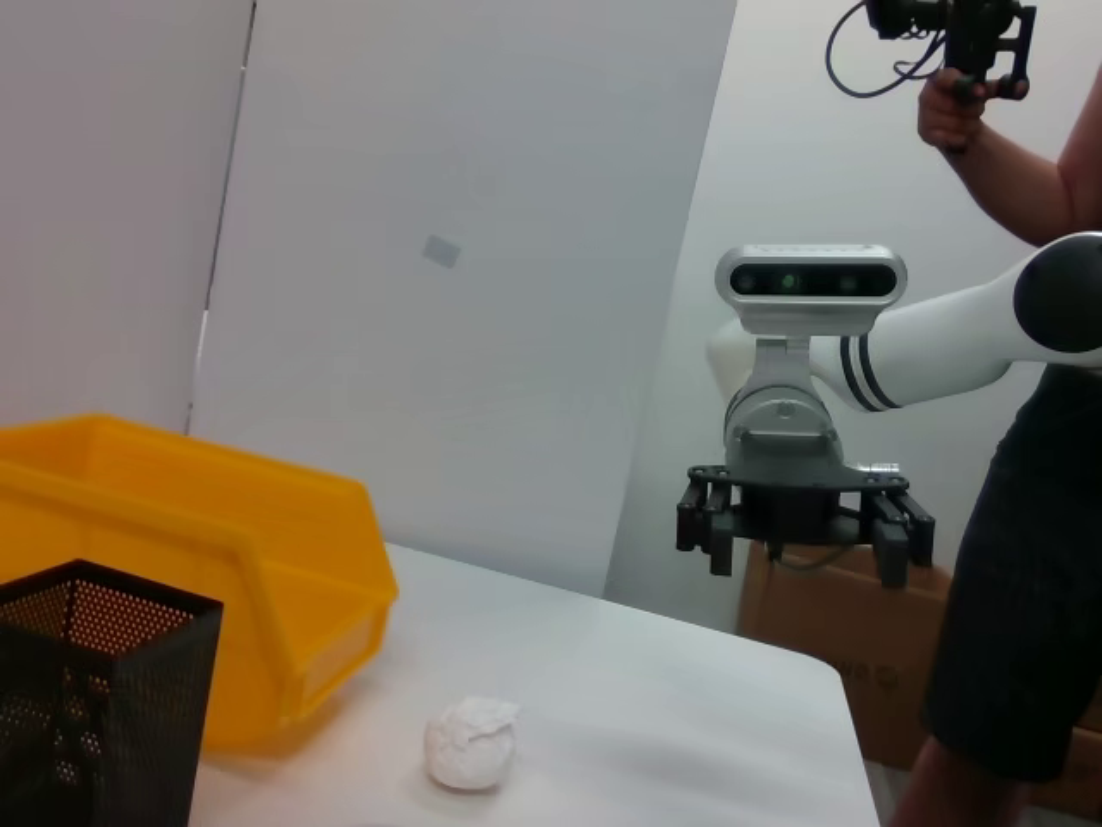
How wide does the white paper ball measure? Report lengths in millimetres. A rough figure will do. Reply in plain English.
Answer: The physical width of the white paper ball comes out to 45 mm.
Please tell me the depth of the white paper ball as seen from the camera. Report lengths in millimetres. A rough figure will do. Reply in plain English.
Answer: The white paper ball has a depth from the camera of 526 mm.
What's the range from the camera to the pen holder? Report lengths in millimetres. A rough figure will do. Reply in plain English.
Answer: The range from the camera to the pen holder is 364 mm.
